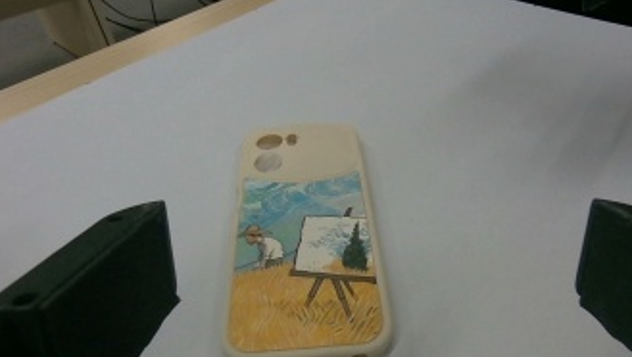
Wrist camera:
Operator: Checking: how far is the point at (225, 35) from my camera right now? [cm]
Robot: 43.5 cm
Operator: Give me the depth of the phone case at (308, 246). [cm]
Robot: 21.9 cm
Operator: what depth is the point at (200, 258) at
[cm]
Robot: 23.1 cm
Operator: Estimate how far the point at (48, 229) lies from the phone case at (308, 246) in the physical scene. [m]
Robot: 0.157 m
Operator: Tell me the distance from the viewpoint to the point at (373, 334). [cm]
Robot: 18.3 cm
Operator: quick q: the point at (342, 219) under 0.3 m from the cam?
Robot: Yes
